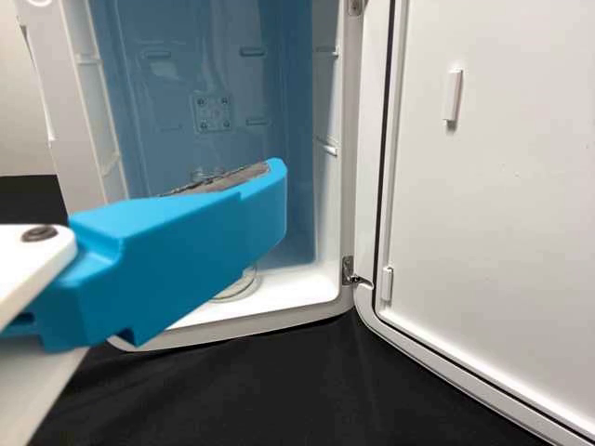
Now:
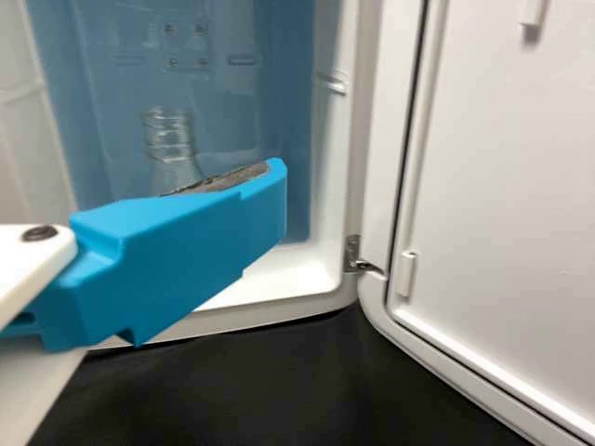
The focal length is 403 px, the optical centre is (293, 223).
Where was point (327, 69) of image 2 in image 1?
[323, 135]
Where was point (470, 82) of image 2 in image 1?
[418, 152]
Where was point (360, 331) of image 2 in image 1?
[356, 330]
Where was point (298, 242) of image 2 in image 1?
[306, 263]
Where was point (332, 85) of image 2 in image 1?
[327, 148]
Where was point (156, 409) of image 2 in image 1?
[207, 389]
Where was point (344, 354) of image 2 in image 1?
[344, 347]
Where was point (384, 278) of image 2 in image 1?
[371, 287]
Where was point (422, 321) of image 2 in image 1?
[400, 319]
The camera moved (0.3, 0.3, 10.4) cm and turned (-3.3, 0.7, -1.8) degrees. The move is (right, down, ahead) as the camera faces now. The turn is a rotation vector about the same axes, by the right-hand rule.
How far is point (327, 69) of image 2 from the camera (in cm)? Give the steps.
Match in image 1: (323, 135)
Lens distortion: small
Corrected for the turn = (323, 135) rotated by (3.3, -0.7, 1.8) degrees = (322, 111)
Parallax in y = 111 - 69 = 42 px
Pixels from centre = 111 - 223 = -112 px
Depth = (focal length · move down - pixels from centre · move ahead) / parallax = (403 · 0.3 - (-112) · 10.4) / 42 = (120.9 - (-1164.8)) / 42 = 1285.7 / 42 = 30.6 cm
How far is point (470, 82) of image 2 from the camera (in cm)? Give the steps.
Match in image 1: (418, 152)
Lens distortion: small
Corrected for the turn = (418, 152) rotated by (3.3, -0.7, 1.8) degrees = (417, 132)
Parallax in x = 417 - 470 = -53 px
Pixels from centre = 417 - 293 = 124 px
Depth = (focal length · move right - pixels from centre · move ahead) / parallax = (403 · 0.3 - 124 · 10.4) / (-53) = (120.9 - 1289.6) / (-53) = -1168.7 / (-53) = 22.1 cm
